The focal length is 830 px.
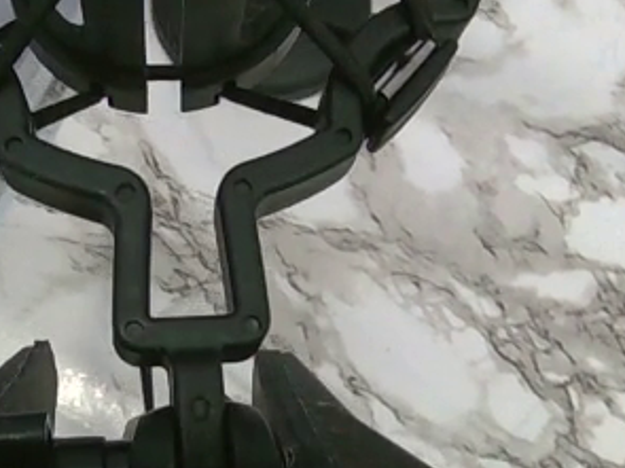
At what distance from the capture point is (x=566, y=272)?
0.413 metres

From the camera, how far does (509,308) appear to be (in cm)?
40.1

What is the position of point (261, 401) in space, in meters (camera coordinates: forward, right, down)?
(0.124, -0.008, 0.025)

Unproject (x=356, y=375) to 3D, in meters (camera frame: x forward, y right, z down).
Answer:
(0.377, 0.019, 0.064)

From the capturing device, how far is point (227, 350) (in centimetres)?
11.9

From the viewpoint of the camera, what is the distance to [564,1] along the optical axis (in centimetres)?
46.2

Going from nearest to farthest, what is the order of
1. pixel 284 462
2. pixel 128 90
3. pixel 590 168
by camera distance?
pixel 284 462 < pixel 128 90 < pixel 590 168

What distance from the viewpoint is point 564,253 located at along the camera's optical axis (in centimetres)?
41.6

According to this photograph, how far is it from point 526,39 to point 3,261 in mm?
286

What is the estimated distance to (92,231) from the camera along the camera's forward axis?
1.224 feet

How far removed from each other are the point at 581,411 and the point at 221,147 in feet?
0.675

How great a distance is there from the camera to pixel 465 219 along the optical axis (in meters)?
0.412

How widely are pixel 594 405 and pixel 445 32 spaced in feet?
0.954

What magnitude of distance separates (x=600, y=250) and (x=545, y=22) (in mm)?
125

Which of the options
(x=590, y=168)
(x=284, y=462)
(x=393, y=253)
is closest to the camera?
(x=284, y=462)

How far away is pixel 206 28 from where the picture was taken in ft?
0.467

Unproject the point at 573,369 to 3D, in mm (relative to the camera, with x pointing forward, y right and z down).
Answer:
(398, 118, 63)

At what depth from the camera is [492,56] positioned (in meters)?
0.443

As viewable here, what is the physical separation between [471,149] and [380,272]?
0.080 m

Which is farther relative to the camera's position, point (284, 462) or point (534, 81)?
point (534, 81)

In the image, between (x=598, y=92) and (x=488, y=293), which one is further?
(x=598, y=92)

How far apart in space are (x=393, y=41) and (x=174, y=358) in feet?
0.225
